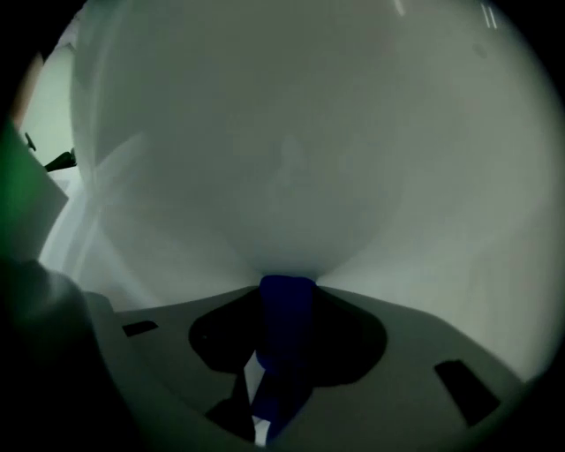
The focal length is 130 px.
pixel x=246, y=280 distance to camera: 10.0 cm
